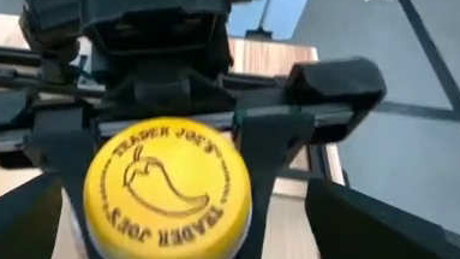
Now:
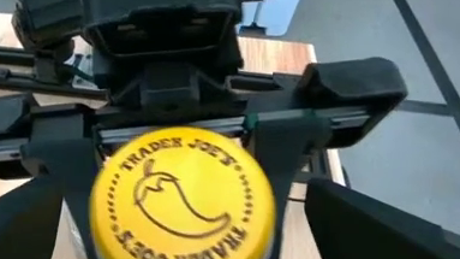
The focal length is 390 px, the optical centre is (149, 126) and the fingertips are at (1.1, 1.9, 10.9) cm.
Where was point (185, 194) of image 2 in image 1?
[169, 177]
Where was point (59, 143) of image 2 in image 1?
[59, 134]
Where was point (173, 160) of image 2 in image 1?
[160, 147]
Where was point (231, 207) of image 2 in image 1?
[210, 189]
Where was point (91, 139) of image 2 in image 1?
[90, 130]
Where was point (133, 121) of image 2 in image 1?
[129, 114]
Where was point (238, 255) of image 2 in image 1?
[215, 232]
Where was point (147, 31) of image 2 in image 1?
[140, 31]
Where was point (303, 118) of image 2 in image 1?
[288, 114]
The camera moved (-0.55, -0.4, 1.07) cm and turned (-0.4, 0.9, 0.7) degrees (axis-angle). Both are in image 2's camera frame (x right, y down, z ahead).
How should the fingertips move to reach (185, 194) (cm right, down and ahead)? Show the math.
Same point in image 1: (169, 177)
Lens distortion: small
Corrected for the turn = (169, 177) rotated by (0.4, -0.9, -0.7) degrees = (163, 174)
Disparity in x = 163 - 185 = -22 px
Pixels from centre = 163 - 149 = 14 px
Depth = (focal length * move right - pixels from centre * move ahead) / disparity = (390 * (-0.55) - 14 * 1.07) / (-22) = (-214.5 - 14.98) / (-22) = -229.48 / (-22) = 10.4 cm
Right of the camera = (x - centre x) * depth / focal length = (185 - 149) * 10.4 / 390 = 1.0 cm
Down from the camera = (y - centre y) * depth / focal length = (194 - 126) * 10.4 / 390 = 1.8 cm
Offset = (right, down, depth) - fingertips = (1.0, 1.8, 10.4) - (1.1, 1.9, 10.9) = (-0.1, -0.1, -0.5) cm
If I closed now, would that point be between the fingertips? yes
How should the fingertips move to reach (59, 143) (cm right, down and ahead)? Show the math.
Same point in image 1: (59, 134)
Lens distortion: small
Corrected for the turn = (59, 134) rotated by (0.4, -0.9, -0.7) degrees = (53, 132)
Disparity in y = 132 - 143 = -11 px
Pixels from centre = 132 - 126 = 6 px
Depth = (focal length * move down - pixels from centre * move ahead) / disparity = (390 * (-0.4) - 6 * 1.07) / (-11) = (-156 - 6.42) / (-11) = -162.42 / (-11) = 14.8 cm
Right of the camera = (x - centre x) * depth / focal length = (59 - 149) * 14.8 / 390 = -3.4 cm
Down from the camera = (y - centre y) * depth / focal length = (143 - 126) * 14.8 / 390 = 0.6 cm
Offset = (right, down, depth) - fingertips = (-3.4, 0.6, 14.8) - (1.1, 1.9, 10.9) = (-4.5, -1.3, 3.9) cm
If I closed now, would that point be between the fingertips? no
